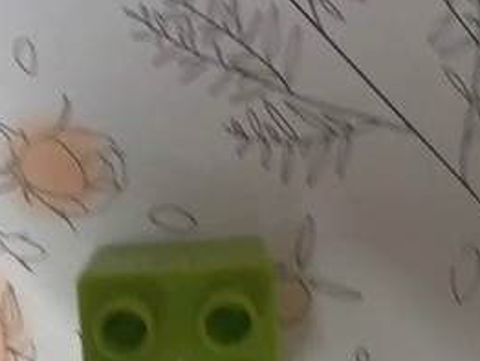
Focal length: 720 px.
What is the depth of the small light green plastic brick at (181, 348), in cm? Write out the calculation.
True size: about 3.1 cm
Endpoints: (82, 354), (280, 343)
Size in pixels = sqrt((280 - 82)^2 + (354 - 343)^2) = 198 px
Depth = focal length * true size / size in pixels = 720 * 3.1 / 198 = 11.3 cm
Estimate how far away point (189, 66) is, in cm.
12.9
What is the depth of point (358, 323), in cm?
13.4
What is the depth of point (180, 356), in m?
0.114
